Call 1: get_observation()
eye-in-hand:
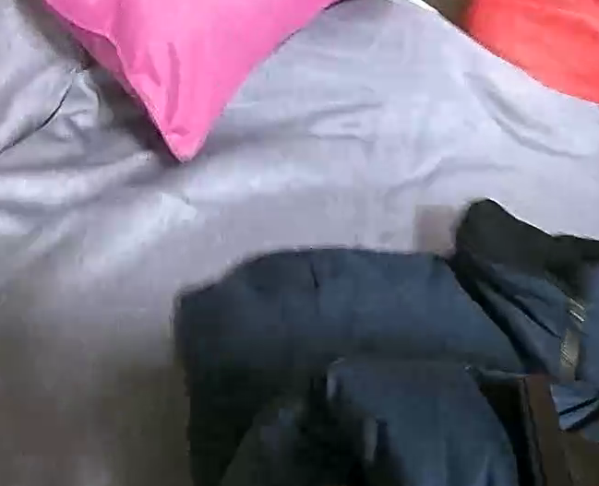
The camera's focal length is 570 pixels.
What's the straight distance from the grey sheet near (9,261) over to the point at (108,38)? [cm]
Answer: 14.2cm
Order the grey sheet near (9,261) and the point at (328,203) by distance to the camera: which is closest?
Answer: The grey sheet near (9,261)
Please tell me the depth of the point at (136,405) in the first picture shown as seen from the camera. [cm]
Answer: 26.6cm
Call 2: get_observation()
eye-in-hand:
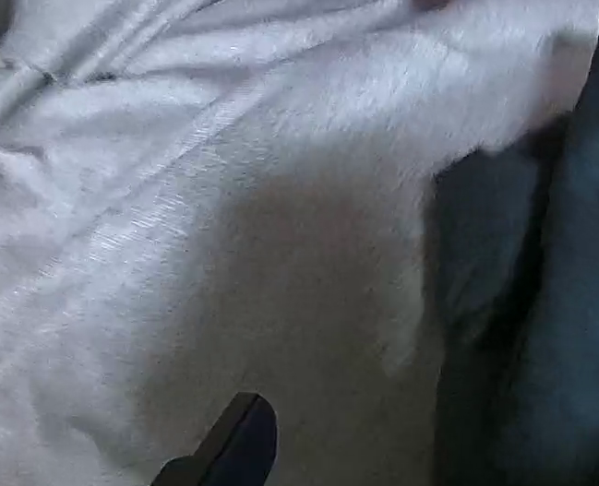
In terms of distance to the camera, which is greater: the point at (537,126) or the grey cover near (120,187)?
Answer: The grey cover near (120,187)
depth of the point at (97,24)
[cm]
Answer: 32.4cm
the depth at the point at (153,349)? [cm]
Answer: 19.6cm
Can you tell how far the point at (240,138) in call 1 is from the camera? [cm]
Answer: 44.1cm
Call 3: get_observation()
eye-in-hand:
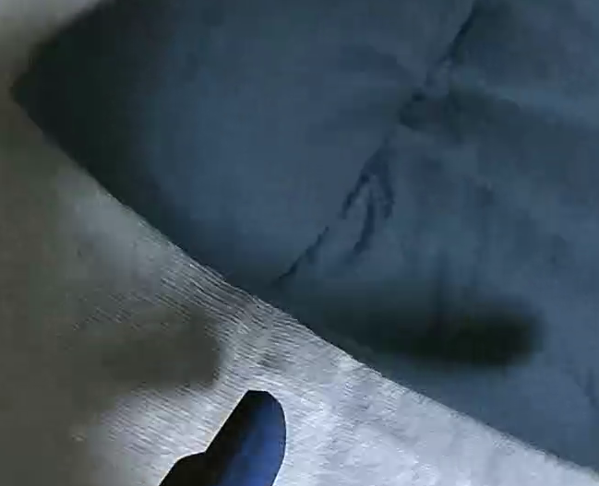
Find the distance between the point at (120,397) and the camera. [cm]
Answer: 12.0cm
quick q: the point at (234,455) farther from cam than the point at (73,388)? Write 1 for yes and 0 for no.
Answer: 0
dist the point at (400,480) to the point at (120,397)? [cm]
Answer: 7.6cm
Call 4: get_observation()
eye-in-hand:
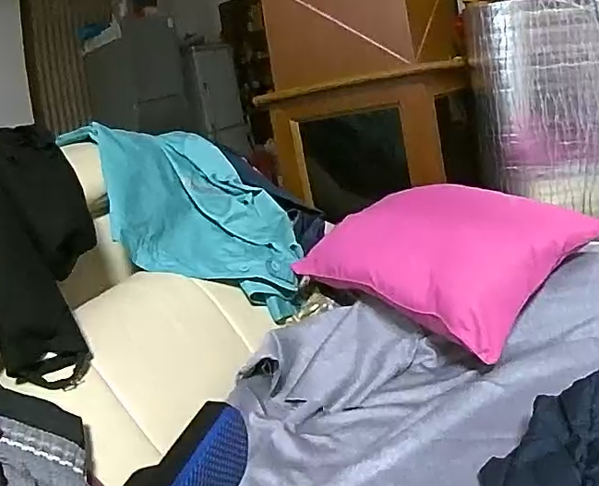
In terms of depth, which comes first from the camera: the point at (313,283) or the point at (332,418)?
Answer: The point at (332,418)
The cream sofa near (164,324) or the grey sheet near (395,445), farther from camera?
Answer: The cream sofa
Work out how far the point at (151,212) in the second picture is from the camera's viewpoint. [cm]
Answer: 22.9cm
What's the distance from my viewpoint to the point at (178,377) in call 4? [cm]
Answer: 74.6cm
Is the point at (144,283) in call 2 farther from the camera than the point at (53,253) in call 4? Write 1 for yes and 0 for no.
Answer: 0
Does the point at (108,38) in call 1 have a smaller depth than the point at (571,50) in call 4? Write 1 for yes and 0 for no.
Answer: 1
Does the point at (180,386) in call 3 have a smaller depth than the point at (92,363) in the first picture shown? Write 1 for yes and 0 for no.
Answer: 1
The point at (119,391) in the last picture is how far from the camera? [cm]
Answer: 68.6cm
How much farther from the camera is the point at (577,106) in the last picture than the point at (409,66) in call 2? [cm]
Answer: 85.5cm
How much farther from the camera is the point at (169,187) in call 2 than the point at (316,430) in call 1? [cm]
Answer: 12.2cm
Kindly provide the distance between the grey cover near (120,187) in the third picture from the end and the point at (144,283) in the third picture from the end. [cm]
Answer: 5.7cm
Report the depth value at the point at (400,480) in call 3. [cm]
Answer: 14.2cm
